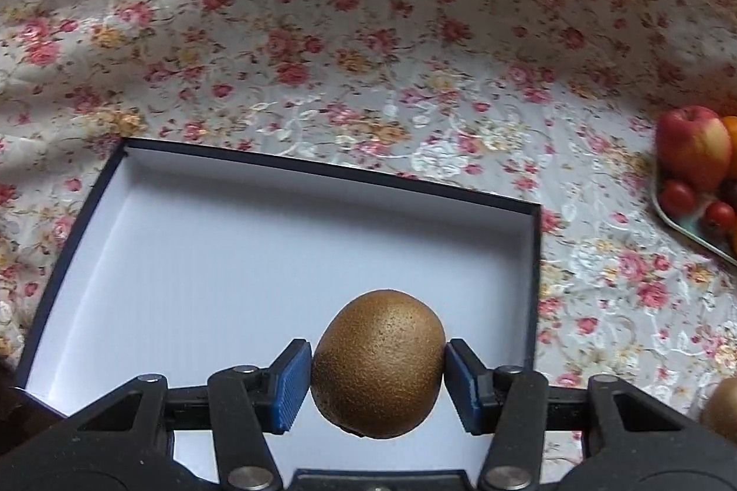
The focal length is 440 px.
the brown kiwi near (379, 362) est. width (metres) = 0.041
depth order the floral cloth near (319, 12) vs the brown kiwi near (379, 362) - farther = floral cloth
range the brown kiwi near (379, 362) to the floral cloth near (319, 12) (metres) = 0.340
